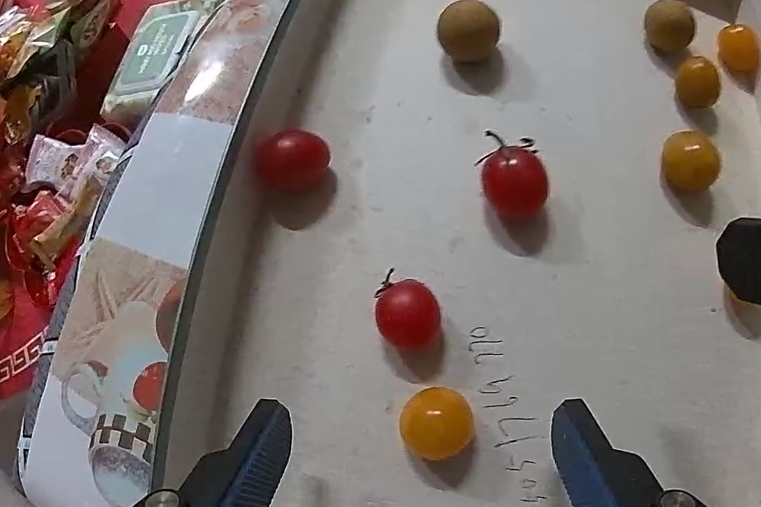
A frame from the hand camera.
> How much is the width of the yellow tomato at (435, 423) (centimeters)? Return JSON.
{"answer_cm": 2.1}
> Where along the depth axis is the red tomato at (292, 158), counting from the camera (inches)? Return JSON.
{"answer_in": 6.0}
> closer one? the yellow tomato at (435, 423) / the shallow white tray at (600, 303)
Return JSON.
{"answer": "yellow tomato"}
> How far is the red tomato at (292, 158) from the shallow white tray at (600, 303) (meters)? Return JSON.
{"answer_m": 0.114}
